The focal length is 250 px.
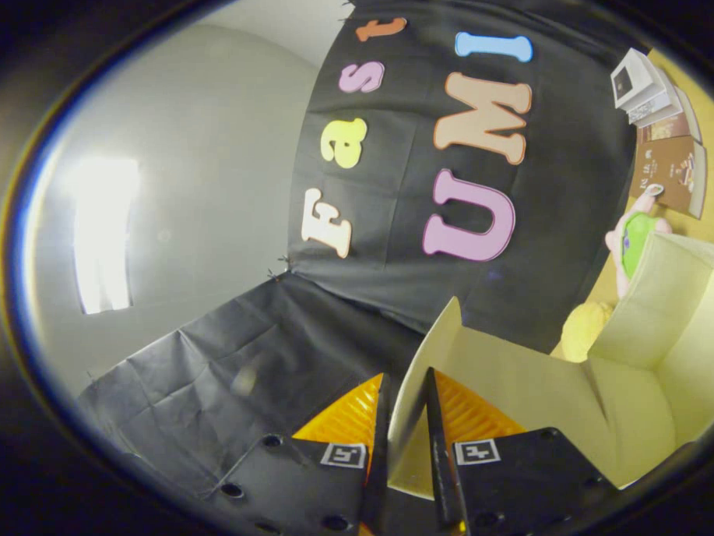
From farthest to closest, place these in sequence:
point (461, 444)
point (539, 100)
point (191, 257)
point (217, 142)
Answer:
point (191, 257)
point (217, 142)
point (539, 100)
point (461, 444)

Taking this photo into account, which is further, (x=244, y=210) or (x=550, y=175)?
(x=244, y=210)

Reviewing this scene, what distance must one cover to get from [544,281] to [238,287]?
1.535 meters

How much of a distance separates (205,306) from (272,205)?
2.643ft

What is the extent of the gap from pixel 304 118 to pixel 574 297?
1.441m

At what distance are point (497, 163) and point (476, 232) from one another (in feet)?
0.908

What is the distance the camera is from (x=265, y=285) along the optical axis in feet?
3.955

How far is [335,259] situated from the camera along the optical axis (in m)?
1.160

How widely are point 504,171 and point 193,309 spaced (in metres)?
1.754

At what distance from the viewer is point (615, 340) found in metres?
0.174

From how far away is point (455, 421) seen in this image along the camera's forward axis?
8.0 centimetres

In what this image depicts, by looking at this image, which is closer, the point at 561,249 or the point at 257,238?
the point at 561,249

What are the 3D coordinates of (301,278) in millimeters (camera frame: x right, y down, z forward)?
(-283, 59, 1277)

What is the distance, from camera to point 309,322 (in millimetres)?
969

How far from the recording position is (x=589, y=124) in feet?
1.319

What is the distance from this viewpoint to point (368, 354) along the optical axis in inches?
32.54

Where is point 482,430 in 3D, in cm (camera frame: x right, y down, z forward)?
(4.4, 7.2, 7.0)

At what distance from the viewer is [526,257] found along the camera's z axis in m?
0.690

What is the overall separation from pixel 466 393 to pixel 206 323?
111.2cm

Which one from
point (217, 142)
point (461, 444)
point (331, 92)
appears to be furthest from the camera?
point (217, 142)

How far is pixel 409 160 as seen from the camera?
817 millimetres

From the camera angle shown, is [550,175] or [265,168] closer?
[550,175]

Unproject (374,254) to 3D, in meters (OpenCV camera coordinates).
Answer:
(0.068, -0.063, 1.032)
